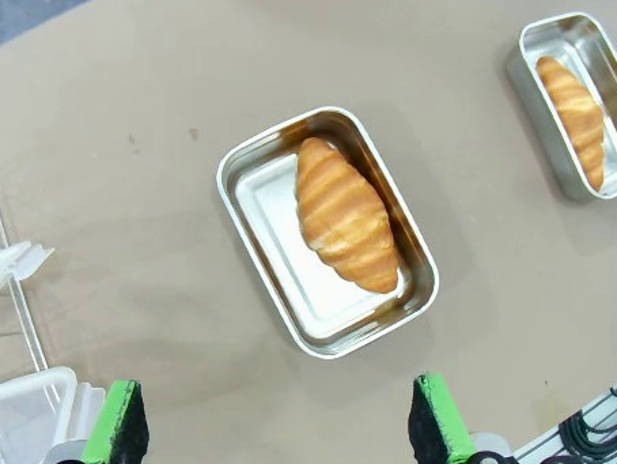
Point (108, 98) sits 0.433 m from the camera.
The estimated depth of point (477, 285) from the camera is 0.445 m.
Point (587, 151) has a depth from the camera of 0.431 m.
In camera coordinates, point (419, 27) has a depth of 0.469 m.
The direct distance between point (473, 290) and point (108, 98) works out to 0.391 m.
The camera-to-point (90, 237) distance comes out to 0.418 m.
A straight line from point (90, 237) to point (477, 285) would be 0.361 m long.
